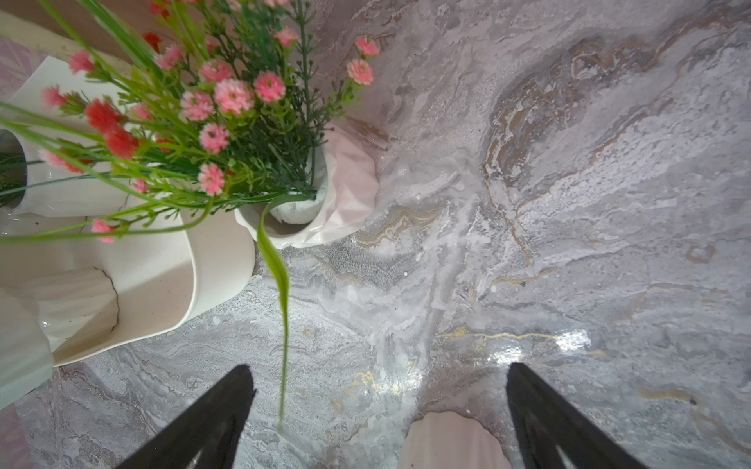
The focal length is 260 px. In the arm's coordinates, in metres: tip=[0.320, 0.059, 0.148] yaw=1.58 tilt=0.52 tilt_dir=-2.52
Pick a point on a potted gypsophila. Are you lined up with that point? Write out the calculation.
Potted gypsophila: pixel (212, 131)
Where the gripper would land: (427, 286)
Error right in the image ≈ -0.055 m
Error up in the image ≈ 0.083 m
Image right, in the arm's axes = (cos(yaw), sin(yaw)) = (cos(1.58), sin(1.58)) = (-0.009, 1.000)
Image up, in the arm's axes = (-sin(yaw), cos(yaw)) = (-1.000, -0.009)
Move = error right · image right + error up · image up = -0.055 · (-0.009, 1.000) + 0.083 · (-1.000, -0.009) = (-0.083, -0.056) m
Goal = tip + move = (0.320, 0.059) + (-0.083, -0.056) = (0.237, 0.003) m
Distance to move = √((-0.083)² + (-0.056)²) = 0.100 m
Lined up (within 0.02 m)? 0.100 ≥ 0.02, so no
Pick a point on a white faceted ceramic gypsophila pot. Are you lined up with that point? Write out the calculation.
White faceted ceramic gypsophila pot: pixel (348, 181)
Where the gripper would land: (427, 286)
Error right in the image ≈ -0.045 m
Error up in the image ≈ 0.077 m
Image right, in the arm's axes = (cos(yaw), sin(yaw)) = (cos(1.58), sin(1.58)) = (-0.009, 1.000)
Image up, in the arm's axes = (-sin(yaw), cos(yaw)) = (-1.000, -0.009)
Move = error right · image right + error up · image up = -0.045 · (-0.009, 1.000) + 0.077 · (-1.000, -0.009) = (-0.077, -0.046) m
Goal = tip + move = (0.320, 0.059) + (-0.077, -0.046) = (0.243, 0.013) m
Distance to move = √((-0.077)² + (-0.046)²) = 0.090 m
Lined up (within 0.02 m)? 0.090 ≥ 0.02, so no
